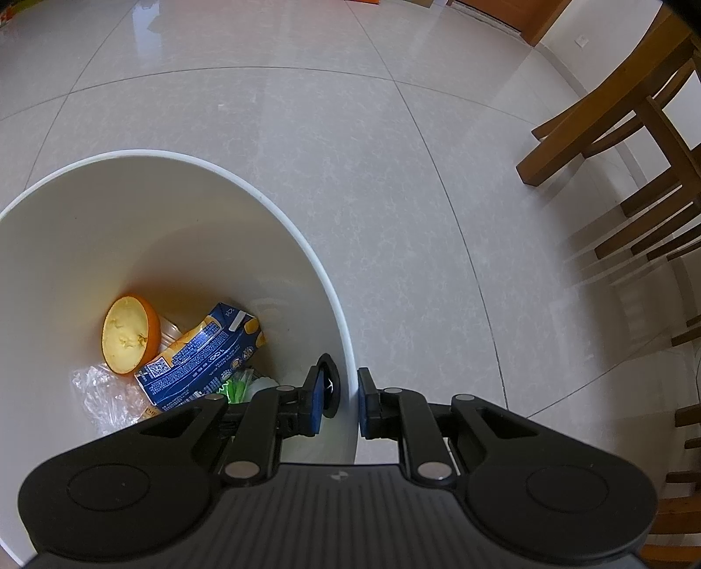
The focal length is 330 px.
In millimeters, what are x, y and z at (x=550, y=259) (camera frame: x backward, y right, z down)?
(-554, 395, -101)

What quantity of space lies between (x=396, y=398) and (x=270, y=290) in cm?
11.3

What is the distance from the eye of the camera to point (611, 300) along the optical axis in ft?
1.972

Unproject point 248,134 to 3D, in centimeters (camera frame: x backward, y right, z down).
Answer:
(-43.2, -15.3, -26.9)

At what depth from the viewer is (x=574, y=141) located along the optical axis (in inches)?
18.05

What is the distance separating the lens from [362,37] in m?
0.639

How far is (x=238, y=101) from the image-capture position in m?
0.448

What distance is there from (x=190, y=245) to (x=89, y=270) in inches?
3.07

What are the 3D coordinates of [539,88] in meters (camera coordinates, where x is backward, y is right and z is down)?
(-0.885, 0.730, -0.857)

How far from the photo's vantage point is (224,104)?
438mm

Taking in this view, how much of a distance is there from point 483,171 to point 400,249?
0.974 feet

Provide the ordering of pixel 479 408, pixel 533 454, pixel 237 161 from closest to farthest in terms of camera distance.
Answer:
pixel 533 454 → pixel 479 408 → pixel 237 161

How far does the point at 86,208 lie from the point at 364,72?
658 mm

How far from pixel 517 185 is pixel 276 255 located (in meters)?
0.631

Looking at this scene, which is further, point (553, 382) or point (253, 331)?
point (553, 382)

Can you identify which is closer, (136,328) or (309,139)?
(136,328)

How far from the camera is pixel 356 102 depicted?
1.715ft

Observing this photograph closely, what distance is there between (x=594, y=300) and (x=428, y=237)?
1.439ft

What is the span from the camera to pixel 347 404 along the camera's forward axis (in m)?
0.119

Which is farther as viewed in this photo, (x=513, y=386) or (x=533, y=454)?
(x=513, y=386)

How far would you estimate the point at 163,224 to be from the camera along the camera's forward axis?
16.0 cm

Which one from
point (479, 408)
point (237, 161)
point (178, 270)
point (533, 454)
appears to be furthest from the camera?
point (237, 161)

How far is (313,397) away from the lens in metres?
0.104
